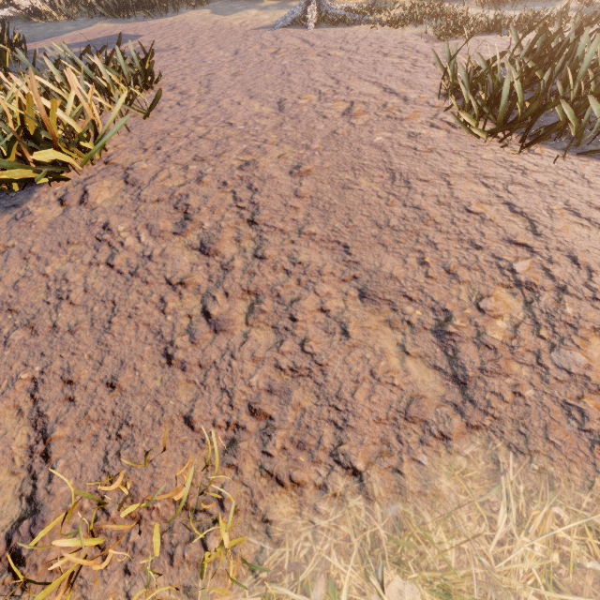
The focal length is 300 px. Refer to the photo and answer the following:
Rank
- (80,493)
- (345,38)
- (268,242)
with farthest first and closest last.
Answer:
(345,38)
(268,242)
(80,493)

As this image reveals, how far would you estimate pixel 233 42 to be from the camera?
9.34 metres

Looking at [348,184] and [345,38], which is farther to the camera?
[345,38]

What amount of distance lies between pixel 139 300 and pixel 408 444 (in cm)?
251

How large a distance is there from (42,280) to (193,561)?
282 cm

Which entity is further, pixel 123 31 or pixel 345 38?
pixel 123 31

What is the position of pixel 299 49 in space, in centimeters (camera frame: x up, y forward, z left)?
(681, 815, 1)

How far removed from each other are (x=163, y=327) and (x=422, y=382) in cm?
214

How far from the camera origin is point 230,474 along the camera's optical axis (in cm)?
194

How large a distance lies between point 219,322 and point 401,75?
6468 mm

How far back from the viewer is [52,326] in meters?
2.66

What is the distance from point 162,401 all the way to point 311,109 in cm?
505

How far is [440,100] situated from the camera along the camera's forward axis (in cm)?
502

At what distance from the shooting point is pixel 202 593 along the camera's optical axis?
160 centimetres

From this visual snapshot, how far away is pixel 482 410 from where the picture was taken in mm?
2020

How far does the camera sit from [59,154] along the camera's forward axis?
11.5 feet

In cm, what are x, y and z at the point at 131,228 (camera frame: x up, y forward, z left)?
(78, 326, 183)

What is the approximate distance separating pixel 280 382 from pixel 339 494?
812mm

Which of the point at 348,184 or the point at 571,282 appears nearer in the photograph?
the point at 571,282

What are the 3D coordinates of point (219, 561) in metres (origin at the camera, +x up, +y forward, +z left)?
(-1.47, 1.68, 0.45)

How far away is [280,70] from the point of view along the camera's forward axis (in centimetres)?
688

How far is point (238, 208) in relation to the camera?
3.34 meters

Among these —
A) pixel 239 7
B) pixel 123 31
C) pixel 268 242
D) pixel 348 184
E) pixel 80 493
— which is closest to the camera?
pixel 80 493
